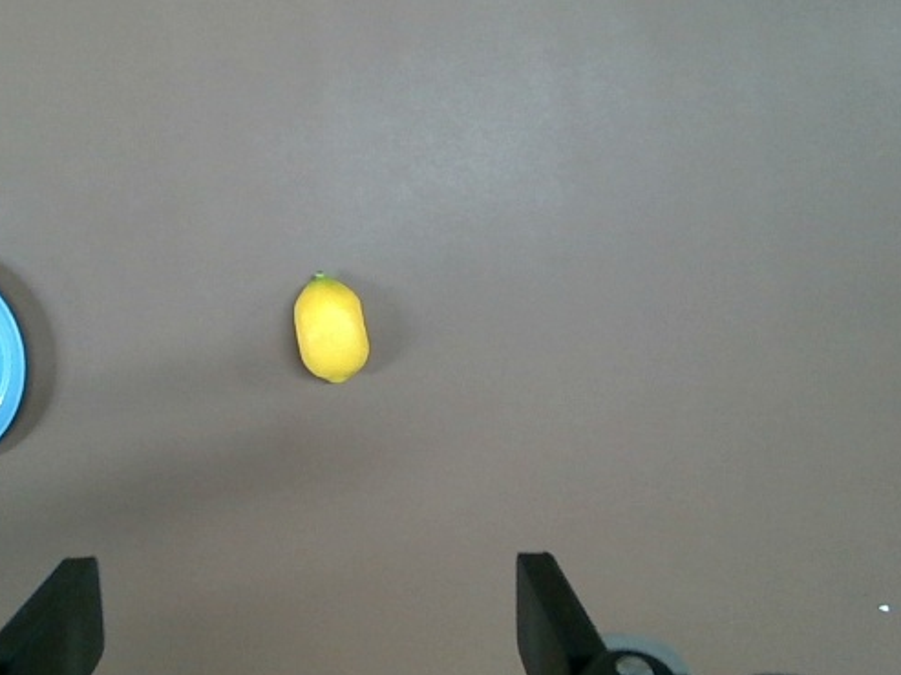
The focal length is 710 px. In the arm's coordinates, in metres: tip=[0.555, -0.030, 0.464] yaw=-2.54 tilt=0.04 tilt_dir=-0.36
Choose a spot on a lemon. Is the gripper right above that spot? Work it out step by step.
Lemon: pixel (329, 321)
Where the gripper would land: (349, 336)
Gap right in the image ≈ -0.015 m
Gap up in the image ≈ 0.013 m
Image right, in the arm's axes = (cos(yaw), sin(yaw)) = (cos(-2.54), sin(-2.54)) = (-0.824, -0.566)
Image up, in the arm's axes = (-sin(yaw), cos(yaw)) = (0.566, -0.824)
Move = gap right × image right + gap up × image up = -0.015 × (-0.824, -0.566) + 0.013 × (0.566, -0.824) = (0.020, -0.002) m
Target = tip + move = (0.555, -0.030) + (0.020, -0.002) = (0.575, -0.032) m
Distance to move = √(0.020² + (-0.002)²) = 0.02010 m
Lined up (within 0.02 m)? 0.02010 ≥ 0.02, so no
